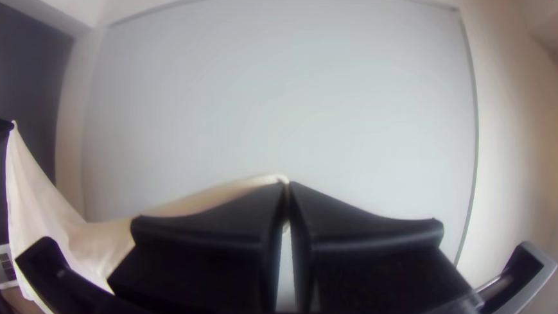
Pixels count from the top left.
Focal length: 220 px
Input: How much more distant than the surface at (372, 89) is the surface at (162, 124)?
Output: roughly 123 millimetres
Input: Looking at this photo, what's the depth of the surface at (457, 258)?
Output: roughly 587 millimetres
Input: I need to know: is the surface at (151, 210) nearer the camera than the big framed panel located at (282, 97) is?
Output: no
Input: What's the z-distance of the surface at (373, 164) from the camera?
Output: roughly 636 millimetres
